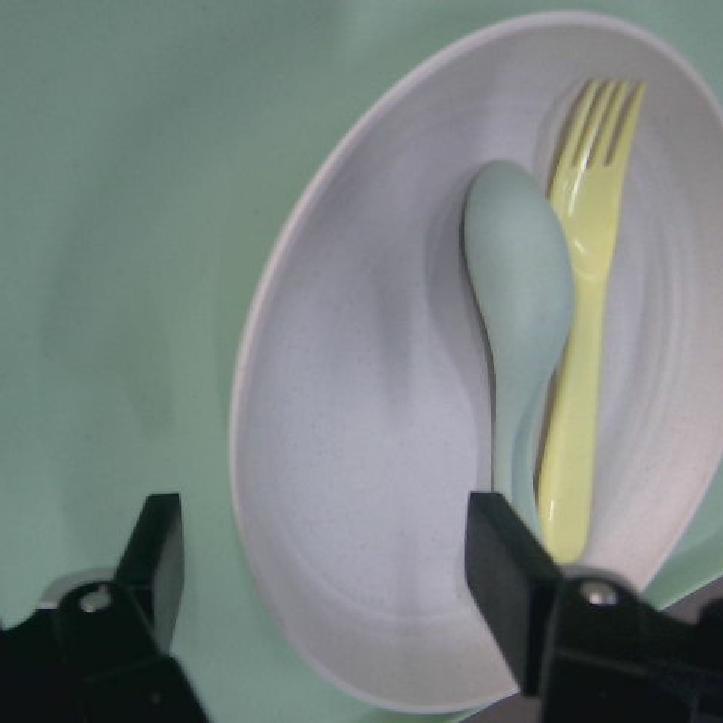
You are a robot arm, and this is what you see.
Prompt: Please say distance from gripper finger tip until the fork at (591, 166).
Response: 0.131m

Prompt: Left or right: where is the plate at (360, 430) relative to the jaws?
Response: Right

Prompt: What three-part shift, in the hand's frame, reaches the spoon at (518, 256)?
Response: Right 0.052m, up 0.059m, forward 0.042m

Prompt: Given the gripper's current pointing direction, how far ahead of the fingertips is the plate at (360, 430)?
Response: 0.041m

Prompt: Find the gripper-frame vertical offset from the pointing axis to the plate at (360, 430).
Response: Up 0.011m

